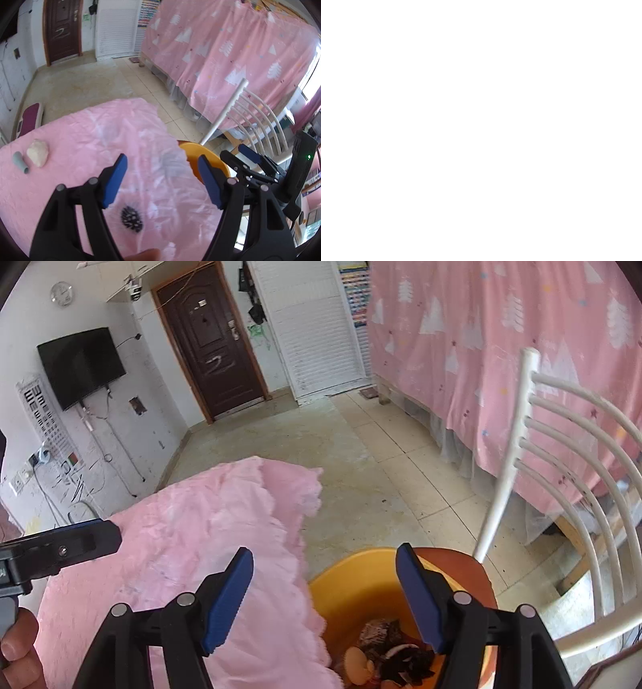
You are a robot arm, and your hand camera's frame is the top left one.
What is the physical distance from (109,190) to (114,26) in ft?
8.051

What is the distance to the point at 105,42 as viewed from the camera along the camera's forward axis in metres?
1.694

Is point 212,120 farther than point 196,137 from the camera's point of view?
No

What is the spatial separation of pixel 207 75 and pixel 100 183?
1220 millimetres

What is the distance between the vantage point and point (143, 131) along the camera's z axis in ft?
0.799

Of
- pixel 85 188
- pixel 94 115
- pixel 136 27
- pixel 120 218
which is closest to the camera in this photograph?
pixel 85 188

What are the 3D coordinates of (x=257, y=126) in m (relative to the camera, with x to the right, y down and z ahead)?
(0.817, 0.000, 0.839)

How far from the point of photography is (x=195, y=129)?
1.324 metres

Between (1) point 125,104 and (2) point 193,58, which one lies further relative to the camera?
(2) point 193,58

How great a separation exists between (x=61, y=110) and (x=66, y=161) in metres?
1.373

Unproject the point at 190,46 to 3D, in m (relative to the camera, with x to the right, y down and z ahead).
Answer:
(0.299, -0.854, 1.104)

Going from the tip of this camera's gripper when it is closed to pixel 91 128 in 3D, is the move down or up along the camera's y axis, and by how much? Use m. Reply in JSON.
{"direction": "up", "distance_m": 0.032}

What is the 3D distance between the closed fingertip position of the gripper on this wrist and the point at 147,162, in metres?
0.084

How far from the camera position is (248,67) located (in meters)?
0.770

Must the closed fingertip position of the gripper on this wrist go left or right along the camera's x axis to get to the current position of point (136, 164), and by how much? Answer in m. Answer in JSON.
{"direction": "left", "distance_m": 0.042}

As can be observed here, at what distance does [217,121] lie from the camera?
0.547m

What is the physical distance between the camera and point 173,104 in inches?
58.99

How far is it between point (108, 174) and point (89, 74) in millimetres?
2035

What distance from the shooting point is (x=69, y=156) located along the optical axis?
17.0 centimetres

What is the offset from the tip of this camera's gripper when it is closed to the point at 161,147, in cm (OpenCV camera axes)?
(-0.1, 0.3, 10.1)

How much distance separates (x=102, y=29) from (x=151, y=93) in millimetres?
1541

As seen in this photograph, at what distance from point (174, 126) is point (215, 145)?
49.8 centimetres

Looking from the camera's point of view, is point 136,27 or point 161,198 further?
point 136,27

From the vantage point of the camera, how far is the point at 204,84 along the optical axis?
1103mm

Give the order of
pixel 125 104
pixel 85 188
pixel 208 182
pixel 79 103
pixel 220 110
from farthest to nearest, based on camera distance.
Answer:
pixel 79 103 > pixel 220 110 > pixel 125 104 > pixel 208 182 > pixel 85 188

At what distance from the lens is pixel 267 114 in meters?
0.718

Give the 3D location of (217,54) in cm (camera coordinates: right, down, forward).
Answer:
(51.7, -67.9, 92.7)
